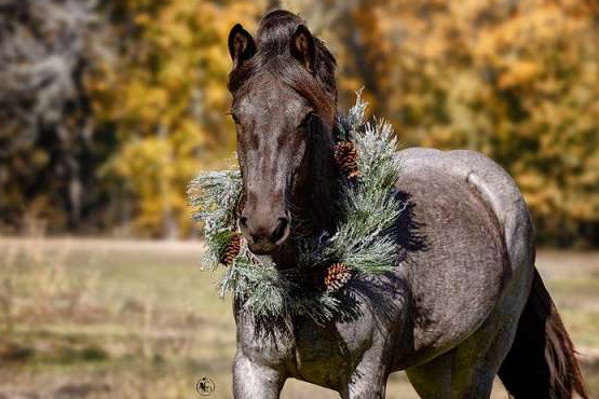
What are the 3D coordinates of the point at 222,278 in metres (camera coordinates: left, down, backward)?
(0.32, 0.33, -9.98)

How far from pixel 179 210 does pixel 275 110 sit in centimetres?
6559

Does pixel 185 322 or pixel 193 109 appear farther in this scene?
pixel 193 109

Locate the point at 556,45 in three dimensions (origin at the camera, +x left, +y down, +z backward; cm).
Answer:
(-694, -415, -6517)

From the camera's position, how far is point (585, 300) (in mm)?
38794

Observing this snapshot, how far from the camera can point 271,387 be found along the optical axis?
390 inches

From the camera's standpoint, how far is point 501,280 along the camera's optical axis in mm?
12855

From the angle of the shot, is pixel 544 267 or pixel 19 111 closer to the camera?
pixel 544 267

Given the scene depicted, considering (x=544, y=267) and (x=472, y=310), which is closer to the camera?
(x=472, y=310)

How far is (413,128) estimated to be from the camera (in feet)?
239

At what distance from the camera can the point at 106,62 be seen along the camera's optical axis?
7090 cm

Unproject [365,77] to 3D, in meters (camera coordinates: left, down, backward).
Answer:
(-2.18, -4.05, -79.81)

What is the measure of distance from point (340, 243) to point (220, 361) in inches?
576

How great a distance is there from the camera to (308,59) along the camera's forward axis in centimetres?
944

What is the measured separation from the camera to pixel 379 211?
1019cm

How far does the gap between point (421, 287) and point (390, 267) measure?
1.32 meters

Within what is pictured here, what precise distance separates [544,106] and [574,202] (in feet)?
9.32

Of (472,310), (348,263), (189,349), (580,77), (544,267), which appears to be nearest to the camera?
(348,263)

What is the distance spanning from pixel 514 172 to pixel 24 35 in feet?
53.2

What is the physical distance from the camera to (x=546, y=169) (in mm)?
66850

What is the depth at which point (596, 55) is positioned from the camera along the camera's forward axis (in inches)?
2583

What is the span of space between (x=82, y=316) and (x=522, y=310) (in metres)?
17.7

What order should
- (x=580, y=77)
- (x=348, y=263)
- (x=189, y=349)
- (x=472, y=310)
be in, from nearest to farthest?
1. (x=348, y=263)
2. (x=472, y=310)
3. (x=189, y=349)
4. (x=580, y=77)
